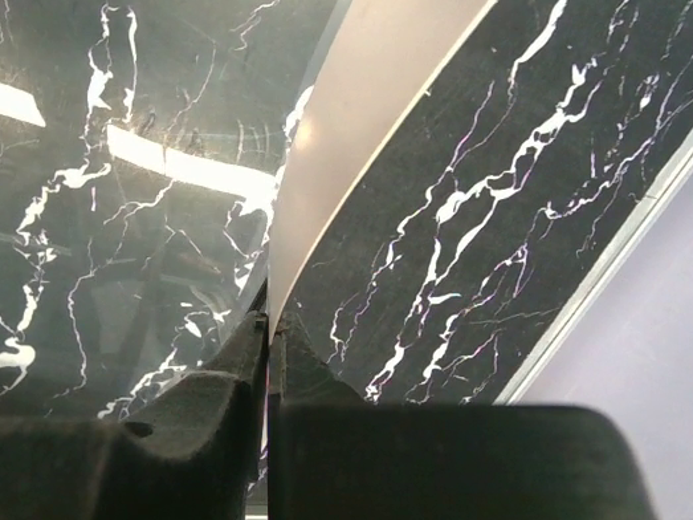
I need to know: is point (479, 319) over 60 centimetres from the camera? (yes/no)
no

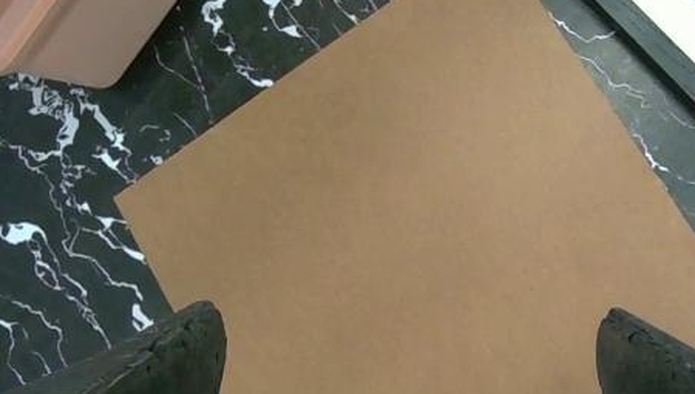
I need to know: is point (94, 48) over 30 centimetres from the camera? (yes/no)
yes

